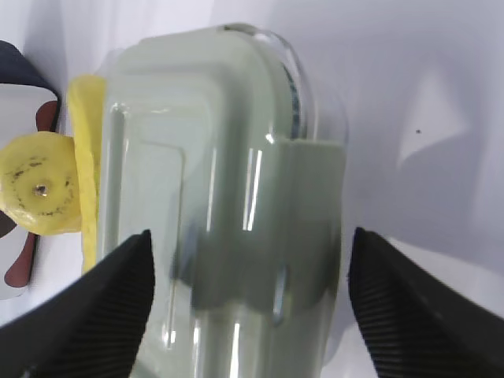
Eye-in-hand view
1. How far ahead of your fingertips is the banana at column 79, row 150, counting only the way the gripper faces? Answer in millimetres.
Counting only the direction the gripper points, the banana at column 79, row 150 is ahead of the jaw tips by 119 millimetres.
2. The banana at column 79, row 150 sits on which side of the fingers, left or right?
Relative to the end effector, the banana at column 79, row 150 falls on the left.
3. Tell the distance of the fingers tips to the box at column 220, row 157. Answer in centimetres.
The gap from the gripper tips to the box at column 220, row 157 is around 3.8 centimetres.
